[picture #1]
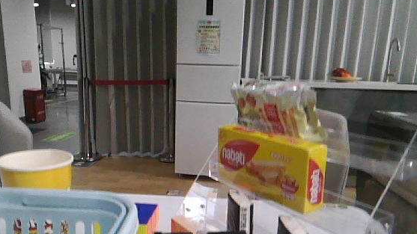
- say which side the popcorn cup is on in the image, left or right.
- Left
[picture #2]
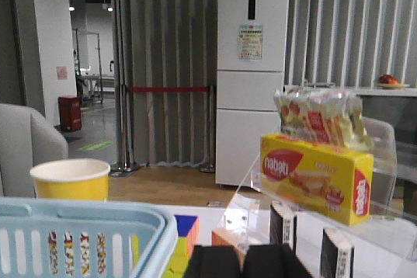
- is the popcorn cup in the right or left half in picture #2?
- Left
